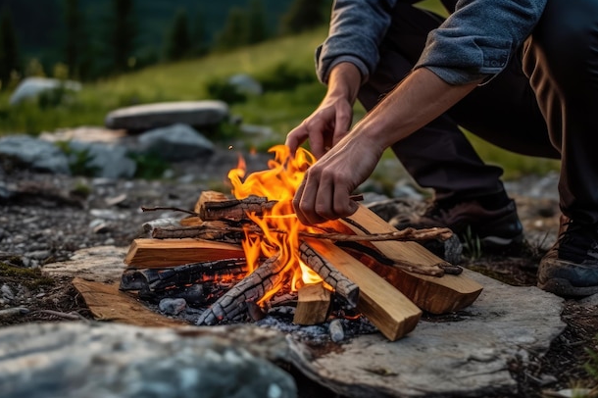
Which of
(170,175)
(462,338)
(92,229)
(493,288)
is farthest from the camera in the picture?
(170,175)

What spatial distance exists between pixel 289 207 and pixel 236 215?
213 mm

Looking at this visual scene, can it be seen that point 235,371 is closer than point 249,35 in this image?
Yes

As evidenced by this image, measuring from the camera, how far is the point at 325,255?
8.72ft

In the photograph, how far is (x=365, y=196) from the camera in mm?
5038

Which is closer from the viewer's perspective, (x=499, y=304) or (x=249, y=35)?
(x=499, y=304)

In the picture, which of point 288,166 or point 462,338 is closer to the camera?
point 462,338

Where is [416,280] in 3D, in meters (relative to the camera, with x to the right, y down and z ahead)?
(0.43, 0.30, 2.60)

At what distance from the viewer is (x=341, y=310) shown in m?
2.57

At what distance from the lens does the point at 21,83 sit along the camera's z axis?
1220cm

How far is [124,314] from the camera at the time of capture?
2475 mm

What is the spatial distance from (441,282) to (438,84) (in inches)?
28.0

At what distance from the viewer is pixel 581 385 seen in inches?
85.6

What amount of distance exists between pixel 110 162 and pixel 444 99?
4.59 meters

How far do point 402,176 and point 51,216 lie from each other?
355cm

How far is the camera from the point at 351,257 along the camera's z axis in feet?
8.76

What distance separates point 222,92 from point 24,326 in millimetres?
9843

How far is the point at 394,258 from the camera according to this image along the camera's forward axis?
2.70m

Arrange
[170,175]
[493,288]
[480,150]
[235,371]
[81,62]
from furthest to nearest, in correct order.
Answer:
[81,62], [480,150], [170,175], [493,288], [235,371]

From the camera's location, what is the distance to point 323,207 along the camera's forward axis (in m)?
2.43

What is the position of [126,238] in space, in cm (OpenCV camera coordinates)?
(-101, 23, 415)

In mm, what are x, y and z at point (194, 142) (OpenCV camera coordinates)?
(-1094, -591, 7401)

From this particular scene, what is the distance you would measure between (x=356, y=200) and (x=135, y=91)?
8436 mm
